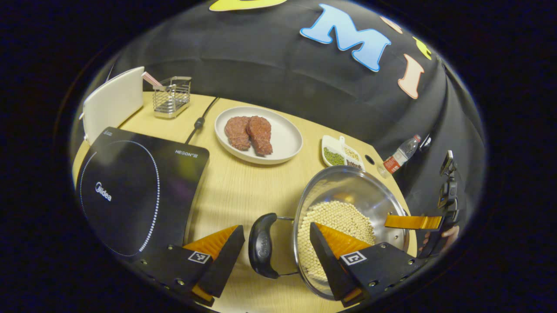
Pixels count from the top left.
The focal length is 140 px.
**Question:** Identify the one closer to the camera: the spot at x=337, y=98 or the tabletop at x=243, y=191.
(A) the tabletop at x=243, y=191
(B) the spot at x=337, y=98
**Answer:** (A)

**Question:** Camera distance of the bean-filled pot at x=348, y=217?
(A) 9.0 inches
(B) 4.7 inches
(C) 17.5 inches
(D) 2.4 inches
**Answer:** (A)

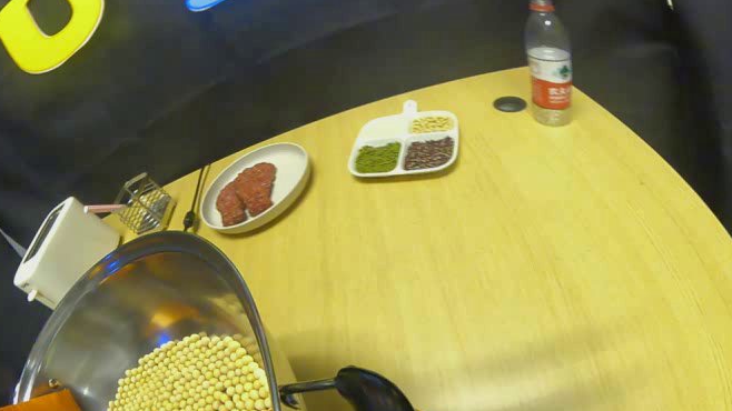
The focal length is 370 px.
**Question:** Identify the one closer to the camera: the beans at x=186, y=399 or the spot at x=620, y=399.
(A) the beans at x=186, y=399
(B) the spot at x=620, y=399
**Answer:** (A)

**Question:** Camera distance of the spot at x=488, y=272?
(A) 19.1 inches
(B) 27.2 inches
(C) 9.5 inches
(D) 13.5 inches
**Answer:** (D)

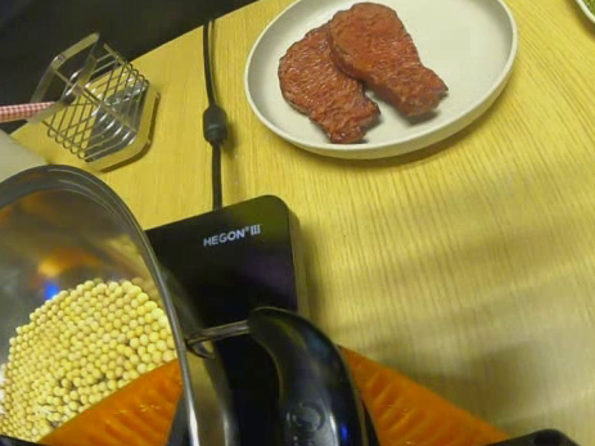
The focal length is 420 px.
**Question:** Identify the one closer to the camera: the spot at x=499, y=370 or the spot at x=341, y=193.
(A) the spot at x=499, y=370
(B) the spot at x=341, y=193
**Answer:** (A)

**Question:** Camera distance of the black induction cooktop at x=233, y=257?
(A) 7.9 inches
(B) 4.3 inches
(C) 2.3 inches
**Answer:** (A)

